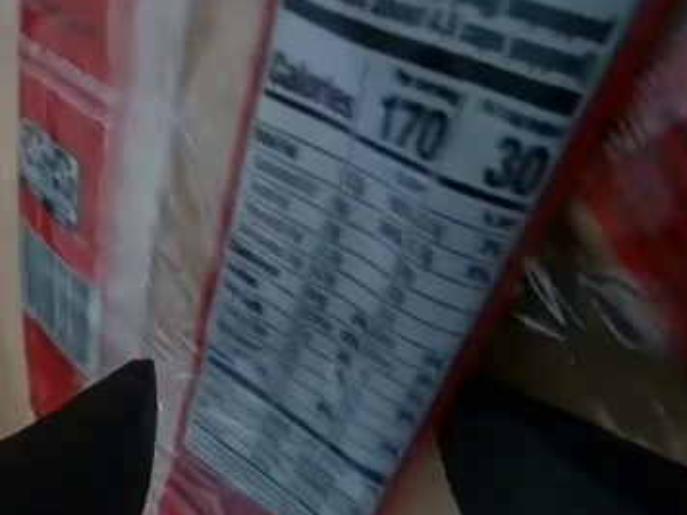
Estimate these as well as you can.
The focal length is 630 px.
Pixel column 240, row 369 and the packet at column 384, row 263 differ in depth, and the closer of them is the packet at column 384, row 263.
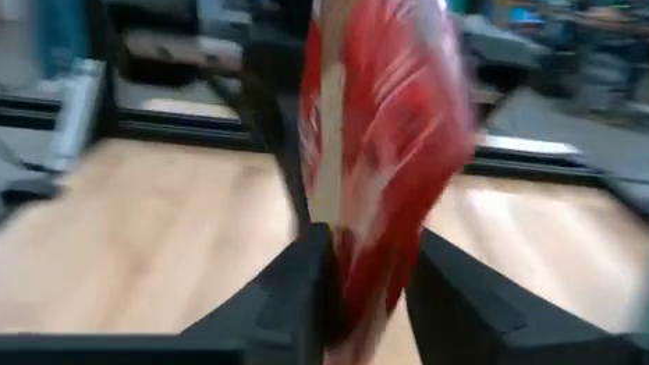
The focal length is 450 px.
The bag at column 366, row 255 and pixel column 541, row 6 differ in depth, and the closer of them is the bag at column 366, row 255.
